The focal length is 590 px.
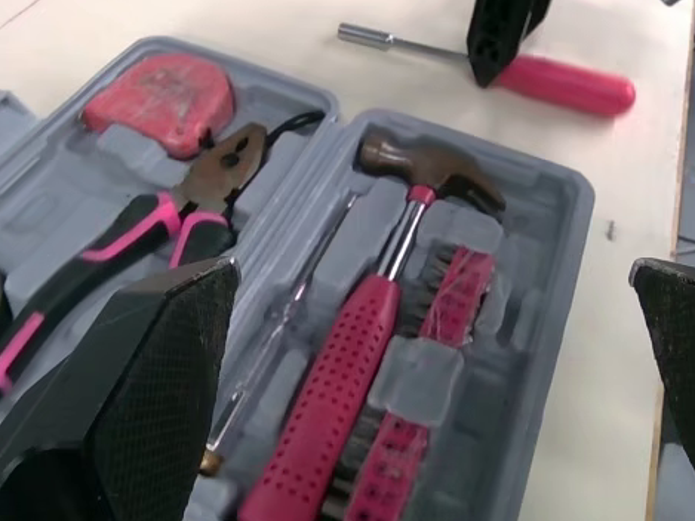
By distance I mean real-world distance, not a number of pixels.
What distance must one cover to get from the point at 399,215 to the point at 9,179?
0.170 m

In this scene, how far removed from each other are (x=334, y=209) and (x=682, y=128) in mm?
217

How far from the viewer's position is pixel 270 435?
0.669 feet

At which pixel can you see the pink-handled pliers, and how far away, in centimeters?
(143, 239), 24.2 centimeters

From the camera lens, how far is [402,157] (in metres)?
0.270

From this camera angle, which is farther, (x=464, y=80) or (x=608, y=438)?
(x=464, y=80)

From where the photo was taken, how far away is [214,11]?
35.7 centimetres

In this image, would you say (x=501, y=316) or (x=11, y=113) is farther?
(x=11, y=113)

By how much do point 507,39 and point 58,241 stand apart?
23.8cm

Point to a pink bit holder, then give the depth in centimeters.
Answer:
(388,472), 19.1 centimeters

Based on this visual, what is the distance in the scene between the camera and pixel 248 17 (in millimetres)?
355

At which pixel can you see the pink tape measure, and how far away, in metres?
(160, 95), 0.283 metres

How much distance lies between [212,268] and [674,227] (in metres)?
0.263

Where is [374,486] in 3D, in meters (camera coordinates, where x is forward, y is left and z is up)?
(0.188, -0.009, -0.072)

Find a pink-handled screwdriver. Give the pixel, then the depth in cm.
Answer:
(566, 88), 31.1 cm

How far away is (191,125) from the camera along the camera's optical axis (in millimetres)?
275

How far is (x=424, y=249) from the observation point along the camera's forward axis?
0.247m

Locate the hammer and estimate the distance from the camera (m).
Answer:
(380, 305), 0.226 m

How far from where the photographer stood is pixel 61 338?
0.221m

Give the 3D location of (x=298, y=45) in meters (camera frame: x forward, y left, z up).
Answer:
(0.341, 0.029, 0.128)

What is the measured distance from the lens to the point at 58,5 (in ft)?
1.166

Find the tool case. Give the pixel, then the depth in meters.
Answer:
(554, 246), 0.253 meters

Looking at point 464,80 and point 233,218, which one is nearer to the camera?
point 233,218
